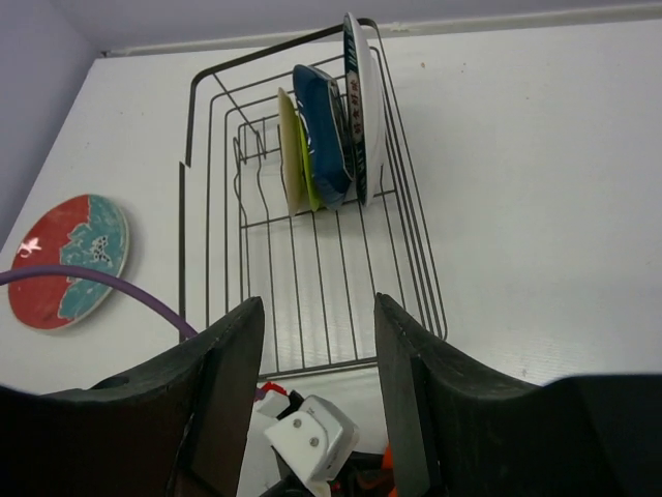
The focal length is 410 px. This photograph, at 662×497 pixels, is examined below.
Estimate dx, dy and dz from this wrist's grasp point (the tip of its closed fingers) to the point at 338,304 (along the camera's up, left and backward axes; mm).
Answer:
(-43, -12, -330)

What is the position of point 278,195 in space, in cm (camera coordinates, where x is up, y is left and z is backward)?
(7.7, 7.4, -56.2)

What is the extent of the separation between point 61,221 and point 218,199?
0.883ft

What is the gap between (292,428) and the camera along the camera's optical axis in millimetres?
279

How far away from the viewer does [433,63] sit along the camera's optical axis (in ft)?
1.878

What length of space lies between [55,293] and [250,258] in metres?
0.309

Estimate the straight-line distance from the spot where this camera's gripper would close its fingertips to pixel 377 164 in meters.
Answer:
0.276

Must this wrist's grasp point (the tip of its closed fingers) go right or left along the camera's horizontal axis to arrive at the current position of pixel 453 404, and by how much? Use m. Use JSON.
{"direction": "right", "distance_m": 0.022}

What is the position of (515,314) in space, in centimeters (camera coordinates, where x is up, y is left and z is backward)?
(-6.6, -19.1, -42.4)

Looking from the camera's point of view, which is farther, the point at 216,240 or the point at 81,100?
the point at 81,100

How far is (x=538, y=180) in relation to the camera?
468mm

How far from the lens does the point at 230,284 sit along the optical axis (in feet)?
1.741

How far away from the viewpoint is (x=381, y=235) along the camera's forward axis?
49.6cm

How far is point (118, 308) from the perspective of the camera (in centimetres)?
56.6

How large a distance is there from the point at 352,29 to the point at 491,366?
1.139 feet

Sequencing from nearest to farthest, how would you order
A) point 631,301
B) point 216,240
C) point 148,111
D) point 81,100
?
point 631,301 → point 216,240 → point 148,111 → point 81,100

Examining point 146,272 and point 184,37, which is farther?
point 184,37

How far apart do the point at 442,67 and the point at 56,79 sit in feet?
2.309

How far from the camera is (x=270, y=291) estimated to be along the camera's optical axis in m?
0.508

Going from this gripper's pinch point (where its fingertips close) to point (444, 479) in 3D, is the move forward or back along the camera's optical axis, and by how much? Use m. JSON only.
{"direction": "back", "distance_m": 0.080}

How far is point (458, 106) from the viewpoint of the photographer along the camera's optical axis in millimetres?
536

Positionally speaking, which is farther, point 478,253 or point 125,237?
point 125,237

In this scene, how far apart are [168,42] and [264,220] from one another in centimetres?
47.1

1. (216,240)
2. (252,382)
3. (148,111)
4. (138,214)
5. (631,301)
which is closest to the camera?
(252,382)

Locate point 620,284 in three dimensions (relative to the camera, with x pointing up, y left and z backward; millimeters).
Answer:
(-33, -290, -408)

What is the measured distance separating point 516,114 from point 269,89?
0.366 m

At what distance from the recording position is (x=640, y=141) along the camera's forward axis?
1.485ft
